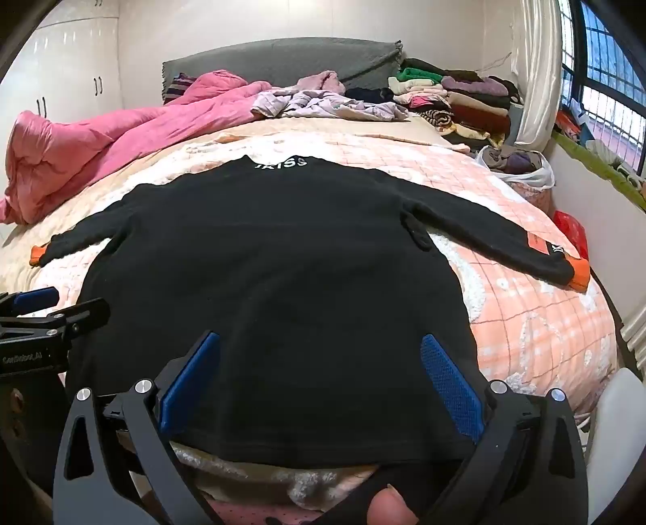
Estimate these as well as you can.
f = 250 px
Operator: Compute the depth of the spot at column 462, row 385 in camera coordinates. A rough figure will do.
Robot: about 7 cm
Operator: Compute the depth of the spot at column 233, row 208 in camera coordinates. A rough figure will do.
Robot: about 30 cm
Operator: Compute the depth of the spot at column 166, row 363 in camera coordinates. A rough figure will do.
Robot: about 16 cm
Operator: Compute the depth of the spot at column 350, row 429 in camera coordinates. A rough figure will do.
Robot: about 13 cm
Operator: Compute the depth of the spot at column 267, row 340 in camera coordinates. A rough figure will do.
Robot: about 18 cm
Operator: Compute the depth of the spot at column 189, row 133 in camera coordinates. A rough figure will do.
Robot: about 78 cm
